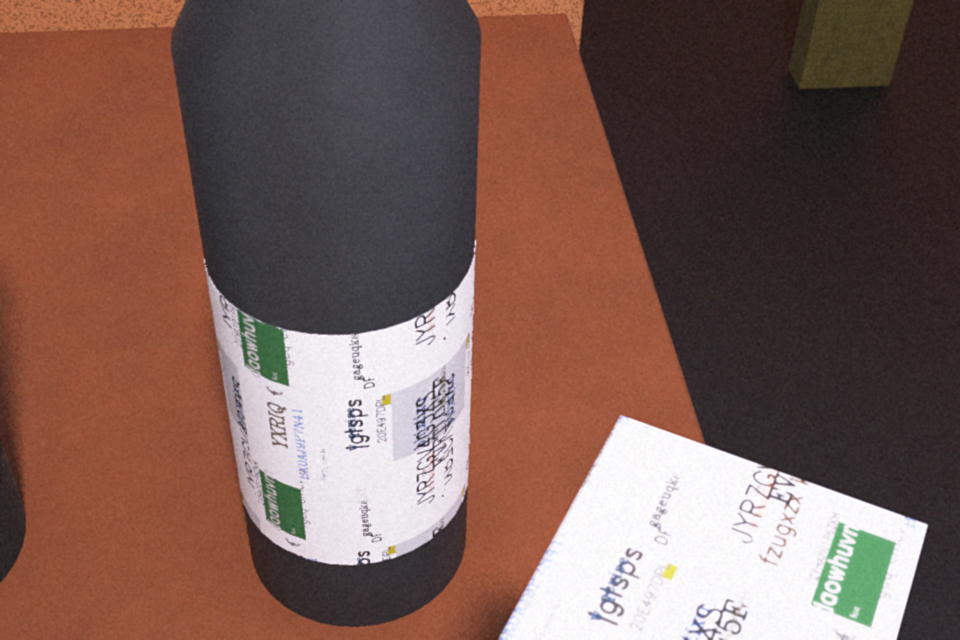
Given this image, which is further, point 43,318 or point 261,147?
point 43,318

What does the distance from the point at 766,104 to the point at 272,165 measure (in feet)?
5.419

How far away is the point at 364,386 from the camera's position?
0.399 m

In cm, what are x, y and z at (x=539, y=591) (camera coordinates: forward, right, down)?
(23.6, 1.1, 5.0)

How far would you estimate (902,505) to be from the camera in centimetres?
134.2

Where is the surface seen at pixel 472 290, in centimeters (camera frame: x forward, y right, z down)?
(42.0, -0.2, -1.0)

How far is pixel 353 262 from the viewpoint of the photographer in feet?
1.196

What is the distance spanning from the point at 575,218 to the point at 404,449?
0.279 m

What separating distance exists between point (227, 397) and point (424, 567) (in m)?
0.102

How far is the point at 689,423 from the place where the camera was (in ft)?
1.874

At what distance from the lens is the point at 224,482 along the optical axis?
0.539 meters

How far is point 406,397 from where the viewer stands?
41.0 centimetres

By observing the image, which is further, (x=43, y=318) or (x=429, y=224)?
(x=43, y=318)

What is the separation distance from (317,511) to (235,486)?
10.7 cm

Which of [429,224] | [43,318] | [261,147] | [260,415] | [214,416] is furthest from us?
[43,318]

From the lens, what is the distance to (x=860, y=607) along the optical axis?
0.235m

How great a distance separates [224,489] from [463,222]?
20.8 centimetres

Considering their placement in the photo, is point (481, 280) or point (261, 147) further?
point (481, 280)

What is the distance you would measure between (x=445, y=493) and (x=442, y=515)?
1.1 cm

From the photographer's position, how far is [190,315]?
0.614m

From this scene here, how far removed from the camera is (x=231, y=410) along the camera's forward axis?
44.0 centimetres

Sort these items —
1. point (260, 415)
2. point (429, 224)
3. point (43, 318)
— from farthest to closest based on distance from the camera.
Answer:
point (43, 318), point (260, 415), point (429, 224)

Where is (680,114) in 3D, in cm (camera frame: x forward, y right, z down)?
(187.1, 29.5, -30.3)
